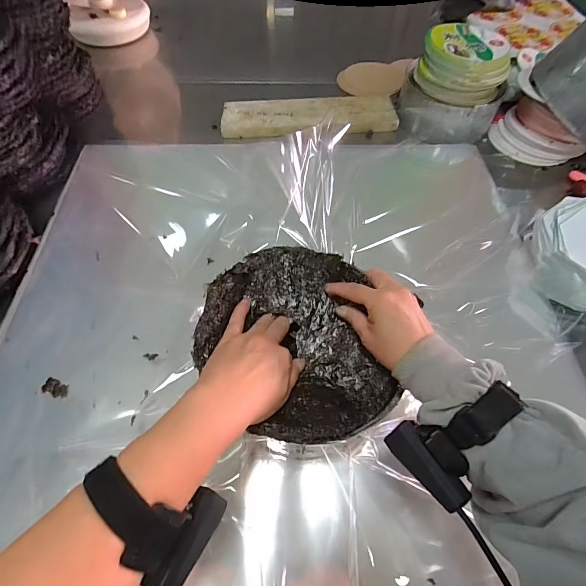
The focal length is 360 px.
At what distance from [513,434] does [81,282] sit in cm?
70.0

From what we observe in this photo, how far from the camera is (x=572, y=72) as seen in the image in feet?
1.908

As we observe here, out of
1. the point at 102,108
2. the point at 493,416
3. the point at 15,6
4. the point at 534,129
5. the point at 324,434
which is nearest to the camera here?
the point at 493,416

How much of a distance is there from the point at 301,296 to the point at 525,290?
36.8cm

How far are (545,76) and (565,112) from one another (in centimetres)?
7.3

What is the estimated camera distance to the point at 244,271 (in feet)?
1.253

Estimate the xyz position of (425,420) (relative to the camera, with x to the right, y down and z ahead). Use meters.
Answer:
(0.105, 0.101, 0.288)

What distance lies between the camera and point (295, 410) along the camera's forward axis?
0.320 m

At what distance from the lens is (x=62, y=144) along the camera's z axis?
61.7cm

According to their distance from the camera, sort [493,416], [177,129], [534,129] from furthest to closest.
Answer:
[177,129]
[534,129]
[493,416]

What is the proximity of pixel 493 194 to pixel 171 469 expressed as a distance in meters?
0.671

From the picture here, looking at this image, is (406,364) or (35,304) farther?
(35,304)

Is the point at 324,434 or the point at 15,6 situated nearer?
the point at 324,434

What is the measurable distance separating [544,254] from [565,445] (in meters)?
0.325

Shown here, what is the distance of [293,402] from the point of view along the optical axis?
327 millimetres

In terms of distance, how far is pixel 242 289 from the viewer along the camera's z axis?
38.1 centimetres

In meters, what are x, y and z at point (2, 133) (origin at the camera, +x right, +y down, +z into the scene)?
(-0.410, -0.225, 0.515)

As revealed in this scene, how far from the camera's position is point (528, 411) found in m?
0.264

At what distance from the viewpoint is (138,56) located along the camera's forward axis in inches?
37.68

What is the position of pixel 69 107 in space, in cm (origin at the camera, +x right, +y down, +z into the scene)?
(-43.3, -36.0, 70.7)

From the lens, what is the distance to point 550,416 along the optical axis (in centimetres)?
25.5

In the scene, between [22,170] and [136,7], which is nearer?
[22,170]

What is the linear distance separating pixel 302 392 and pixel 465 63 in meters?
0.606
